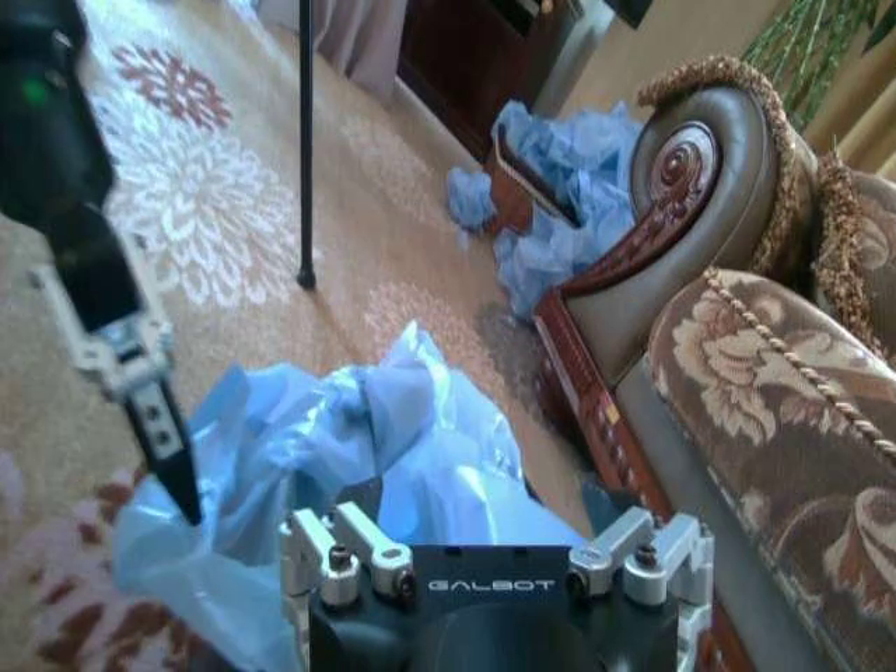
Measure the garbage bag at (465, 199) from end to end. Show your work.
Physical size ≈ 13.8 cm
Endpoints: (447, 199), (490, 199)
Apparent size = 490 - 447 = 43 px
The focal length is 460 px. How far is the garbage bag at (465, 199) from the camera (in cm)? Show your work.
Depth = focal length × physical size / apparent size = 460 × 13.8 / 43 = 147.6 cm
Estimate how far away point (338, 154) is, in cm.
117.6
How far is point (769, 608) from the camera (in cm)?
60.1
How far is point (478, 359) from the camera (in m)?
1.010
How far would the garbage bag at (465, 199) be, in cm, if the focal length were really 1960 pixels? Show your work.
Depth = focal length × physical size / apparent size = 1960 × 13.8 / 43 = 629.0 cm
